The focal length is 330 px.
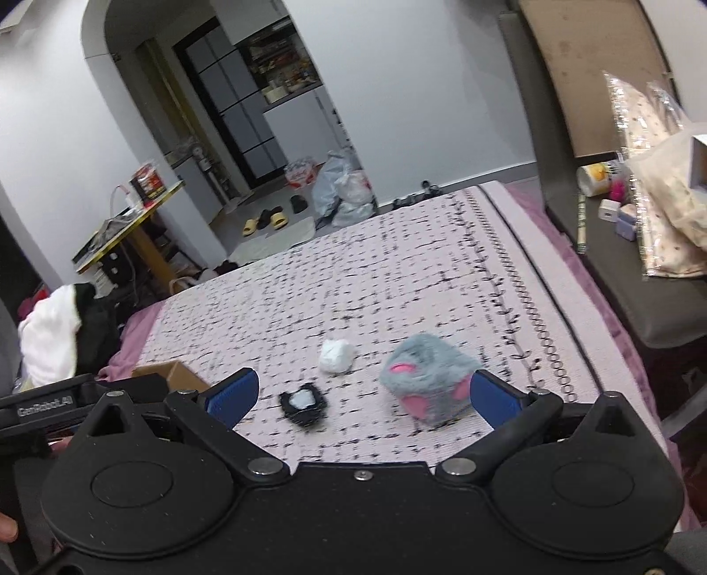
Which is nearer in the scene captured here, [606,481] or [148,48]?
[606,481]

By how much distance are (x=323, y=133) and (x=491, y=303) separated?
257.3 cm

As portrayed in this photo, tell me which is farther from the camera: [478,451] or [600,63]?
[600,63]

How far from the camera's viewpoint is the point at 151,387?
0.530 ft

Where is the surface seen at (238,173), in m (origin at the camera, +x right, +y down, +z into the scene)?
(-1.335, -1.267, 3.205)

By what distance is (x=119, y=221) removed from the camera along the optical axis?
0.896 m

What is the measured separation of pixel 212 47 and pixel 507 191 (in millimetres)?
3368

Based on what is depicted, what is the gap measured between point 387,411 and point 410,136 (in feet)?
4.523

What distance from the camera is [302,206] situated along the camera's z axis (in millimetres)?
2256

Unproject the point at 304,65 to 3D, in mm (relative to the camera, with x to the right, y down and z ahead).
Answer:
(-529, -2022, 2417)

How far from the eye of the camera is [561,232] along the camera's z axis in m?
0.503

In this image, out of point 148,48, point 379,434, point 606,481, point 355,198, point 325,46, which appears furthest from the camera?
point 148,48

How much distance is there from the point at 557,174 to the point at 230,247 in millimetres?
2211

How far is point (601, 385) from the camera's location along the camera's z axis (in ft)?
0.784

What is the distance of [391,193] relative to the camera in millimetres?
1616

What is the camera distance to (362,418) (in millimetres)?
346

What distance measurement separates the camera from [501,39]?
104.3 centimetres

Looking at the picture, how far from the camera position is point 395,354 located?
33.0 cm

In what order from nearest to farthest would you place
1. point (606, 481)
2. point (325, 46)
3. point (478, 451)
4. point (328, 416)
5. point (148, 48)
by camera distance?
point (606, 481)
point (478, 451)
point (328, 416)
point (325, 46)
point (148, 48)

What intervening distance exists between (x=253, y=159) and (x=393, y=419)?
3.456m

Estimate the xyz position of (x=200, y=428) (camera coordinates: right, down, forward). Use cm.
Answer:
(-3.9, 3.2, 6.7)

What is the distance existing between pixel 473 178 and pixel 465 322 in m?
1.332

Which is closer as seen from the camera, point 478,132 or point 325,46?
point 325,46
